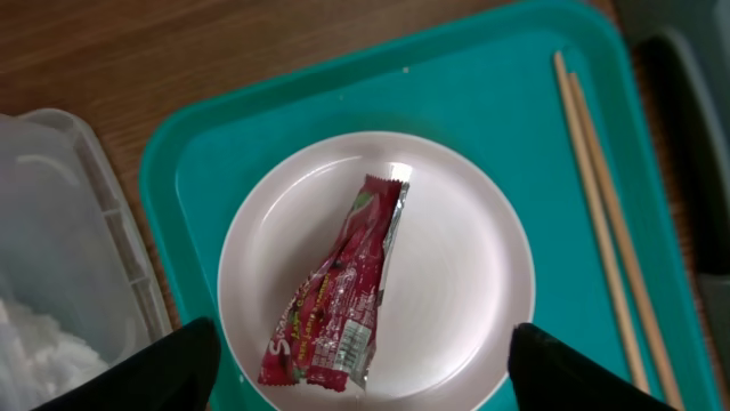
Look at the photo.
The horizontal offset in the image from the tool tip to the plate at pixel column 460, row 287 is 2.3 in right.
Looking through the camera, the plate at pixel column 460, row 287 is about 9.2 in away.
